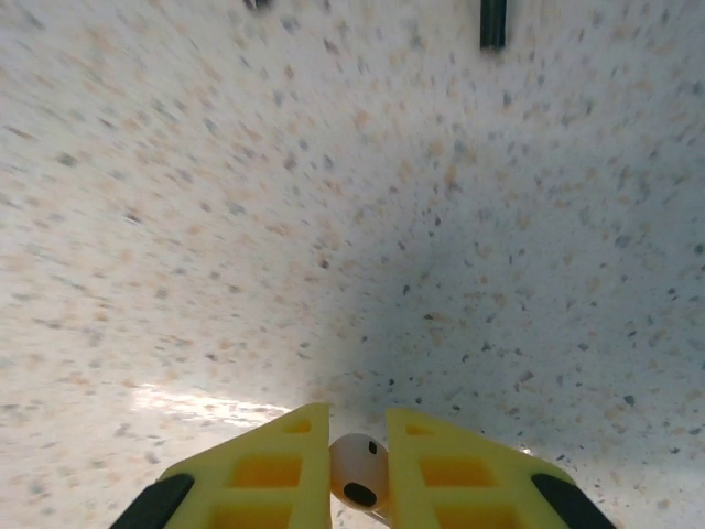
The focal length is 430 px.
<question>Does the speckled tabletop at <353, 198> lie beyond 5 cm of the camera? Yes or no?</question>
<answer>Yes.</answer>
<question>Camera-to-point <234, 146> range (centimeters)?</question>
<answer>11.1 cm from the camera.</answer>
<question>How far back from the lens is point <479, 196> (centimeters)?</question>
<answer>Approximately 10.6 cm.</answer>
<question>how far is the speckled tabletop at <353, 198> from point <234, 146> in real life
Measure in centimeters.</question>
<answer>Roughly 3.4 cm in a straight line.</answer>
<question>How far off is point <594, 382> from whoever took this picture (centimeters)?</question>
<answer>It's about 10.7 cm away.</answer>
